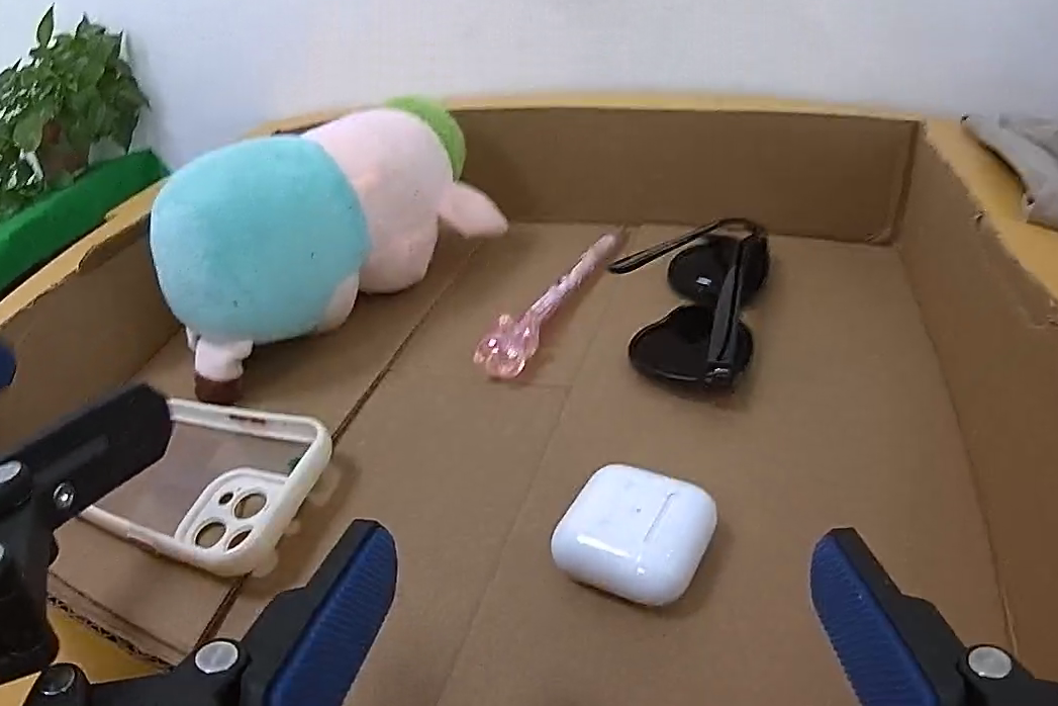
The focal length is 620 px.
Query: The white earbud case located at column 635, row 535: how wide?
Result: about 4.3 centimeters
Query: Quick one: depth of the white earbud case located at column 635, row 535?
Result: about 17.4 centimeters
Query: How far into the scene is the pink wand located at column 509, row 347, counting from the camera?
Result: about 26.9 centimeters
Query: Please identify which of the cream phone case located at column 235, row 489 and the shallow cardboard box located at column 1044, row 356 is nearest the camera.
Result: the shallow cardboard box
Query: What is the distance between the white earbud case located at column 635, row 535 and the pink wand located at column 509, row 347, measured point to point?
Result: about 12.0 centimeters
